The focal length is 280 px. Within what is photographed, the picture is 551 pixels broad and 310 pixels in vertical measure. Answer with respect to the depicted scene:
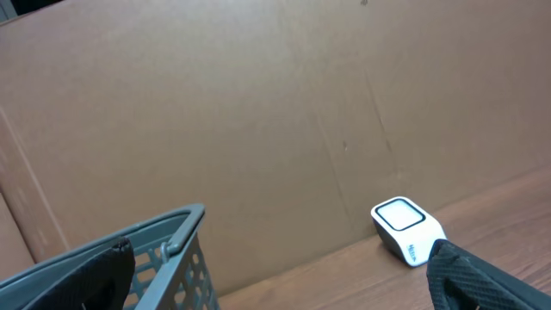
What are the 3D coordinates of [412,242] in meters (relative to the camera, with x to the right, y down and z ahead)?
(0.249, 0.158, 0.507)

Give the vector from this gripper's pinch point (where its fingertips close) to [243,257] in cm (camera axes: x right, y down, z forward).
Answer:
(-7.9, 21.1, 58.0)

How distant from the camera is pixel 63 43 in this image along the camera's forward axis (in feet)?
2.01

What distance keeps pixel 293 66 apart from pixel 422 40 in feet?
1.00

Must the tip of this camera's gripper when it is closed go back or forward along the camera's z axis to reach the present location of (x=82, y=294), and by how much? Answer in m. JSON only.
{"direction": "back", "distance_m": 0.024}

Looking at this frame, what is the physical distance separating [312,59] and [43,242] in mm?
763

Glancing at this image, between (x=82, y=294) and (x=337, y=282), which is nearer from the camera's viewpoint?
(x=82, y=294)

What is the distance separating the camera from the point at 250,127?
2.106 ft

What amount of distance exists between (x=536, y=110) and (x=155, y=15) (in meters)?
0.92

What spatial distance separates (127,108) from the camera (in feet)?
2.07

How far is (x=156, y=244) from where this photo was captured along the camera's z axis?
0.37 m

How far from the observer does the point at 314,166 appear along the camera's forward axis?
25.91 inches

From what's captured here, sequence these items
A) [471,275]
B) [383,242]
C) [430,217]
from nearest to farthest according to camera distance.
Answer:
[471,275]
[430,217]
[383,242]

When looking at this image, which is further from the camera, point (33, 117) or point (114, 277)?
point (33, 117)

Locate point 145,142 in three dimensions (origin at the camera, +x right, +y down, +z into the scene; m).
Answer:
(-0.299, -0.031, 0.640)

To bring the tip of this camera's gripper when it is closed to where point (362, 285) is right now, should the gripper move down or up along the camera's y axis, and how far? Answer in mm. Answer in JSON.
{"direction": "down", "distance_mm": 205}

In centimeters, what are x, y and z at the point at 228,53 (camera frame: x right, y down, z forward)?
(-10.6, -22.8, 62.3)

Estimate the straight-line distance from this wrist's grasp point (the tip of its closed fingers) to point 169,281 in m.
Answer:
0.14

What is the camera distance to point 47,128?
631 mm

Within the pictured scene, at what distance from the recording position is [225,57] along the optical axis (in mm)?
624

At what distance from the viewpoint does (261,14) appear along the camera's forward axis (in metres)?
0.62

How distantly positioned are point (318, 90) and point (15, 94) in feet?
2.24

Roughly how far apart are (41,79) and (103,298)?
74.7 centimetres

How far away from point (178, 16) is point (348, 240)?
64.8cm

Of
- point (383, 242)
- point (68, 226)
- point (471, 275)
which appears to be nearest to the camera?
point (471, 275)

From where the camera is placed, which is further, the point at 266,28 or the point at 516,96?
the point at 516,96

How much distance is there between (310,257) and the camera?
0.68 metres
